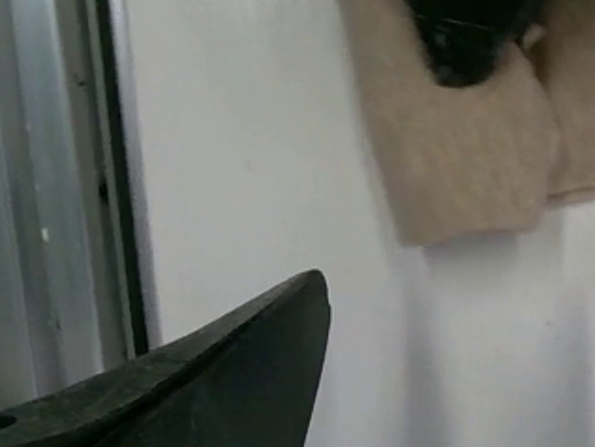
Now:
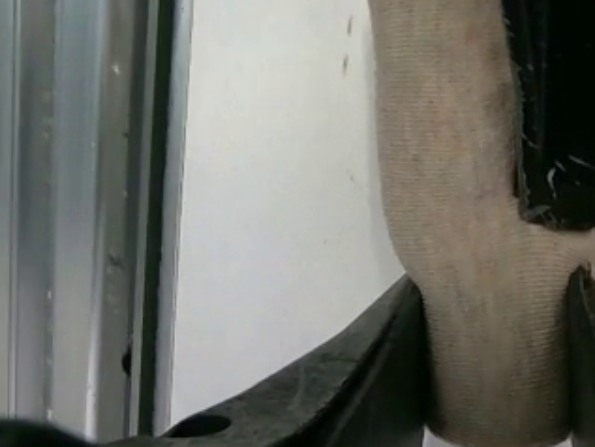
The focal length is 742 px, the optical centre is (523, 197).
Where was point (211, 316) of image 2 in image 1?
[167, 108]
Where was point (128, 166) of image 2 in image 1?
out of view
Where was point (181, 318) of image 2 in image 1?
[142, 115]
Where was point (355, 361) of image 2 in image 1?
on the gripper
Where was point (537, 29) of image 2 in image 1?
moved
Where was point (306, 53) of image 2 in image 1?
out of view
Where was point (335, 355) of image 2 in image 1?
on the gripper
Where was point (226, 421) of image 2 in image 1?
on the gripper
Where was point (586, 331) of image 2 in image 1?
on the gripper
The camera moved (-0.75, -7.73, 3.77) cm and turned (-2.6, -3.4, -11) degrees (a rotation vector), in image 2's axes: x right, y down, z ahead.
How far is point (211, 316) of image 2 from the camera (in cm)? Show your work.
Match in image 1: (167, 108)
Lens distortion: small
Without the rotation = (167, 108) rotated by (2.6, 3.4, 11) degrees = (243, 15)
Disparity in y = 15 − 316 = -301 px
Pixels from centre = 15 − 197 = -182 px
Depth = (focal length × move down − pixels from centre × move ahead) / disparity = (742 × (-7.73) − (-182) × 3.77) / (-301) = (-5735.66 − (-686.14)) / (-301) = -5049.52 / (-301) = 16.8 cm
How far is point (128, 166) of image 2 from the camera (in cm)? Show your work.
Match in image 1: out of view, so can't triangulate
Depth by eye ≈ 16.1 cm
